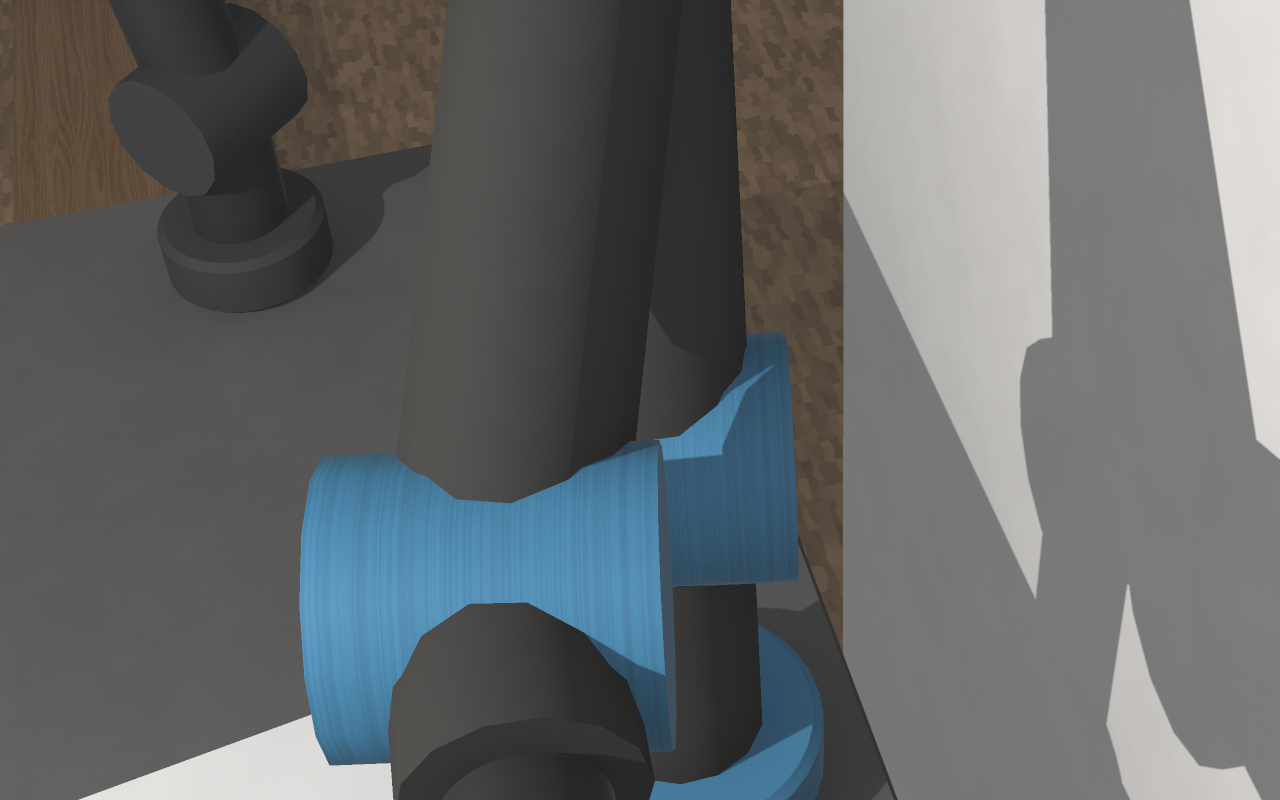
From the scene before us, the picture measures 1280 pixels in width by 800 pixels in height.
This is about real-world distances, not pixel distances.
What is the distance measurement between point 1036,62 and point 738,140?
55.22 inches

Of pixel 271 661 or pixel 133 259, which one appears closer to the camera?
pixel 271 661

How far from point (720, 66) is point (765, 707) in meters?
0.301

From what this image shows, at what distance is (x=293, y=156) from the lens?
2.317 meters

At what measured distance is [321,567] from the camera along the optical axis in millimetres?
562

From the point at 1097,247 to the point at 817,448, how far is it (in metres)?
1.090

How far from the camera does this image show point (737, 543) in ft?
2.326

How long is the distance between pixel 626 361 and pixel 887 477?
77.3cm

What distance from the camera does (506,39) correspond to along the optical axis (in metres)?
0.580

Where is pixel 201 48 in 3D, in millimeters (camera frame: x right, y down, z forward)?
(-213, -170, 1008)

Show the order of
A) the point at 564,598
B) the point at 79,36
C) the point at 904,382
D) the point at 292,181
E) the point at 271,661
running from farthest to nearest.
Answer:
1. the point at 79,36
2. the point at 904,382
3. the point at 292,181
4. the point at 271,661
5. the point at 564,598

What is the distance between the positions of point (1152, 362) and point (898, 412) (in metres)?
0.452

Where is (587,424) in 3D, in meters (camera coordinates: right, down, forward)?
(-0.015, 0.007, 0.577)

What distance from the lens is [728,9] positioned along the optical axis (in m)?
0.662

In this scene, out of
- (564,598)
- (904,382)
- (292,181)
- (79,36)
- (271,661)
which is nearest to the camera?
(564,598)

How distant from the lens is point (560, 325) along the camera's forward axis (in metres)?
0.574

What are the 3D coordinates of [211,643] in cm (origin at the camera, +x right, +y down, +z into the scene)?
(-19.4, 11.0, 93.9)

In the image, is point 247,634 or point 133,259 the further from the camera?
point 133,259

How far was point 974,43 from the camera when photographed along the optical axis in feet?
3.180

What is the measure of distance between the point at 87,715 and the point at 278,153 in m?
1.477

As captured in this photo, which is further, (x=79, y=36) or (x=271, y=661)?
(x=79, y=36)

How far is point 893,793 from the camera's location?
0.859 meters

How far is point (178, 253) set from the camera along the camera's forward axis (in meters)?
1.082
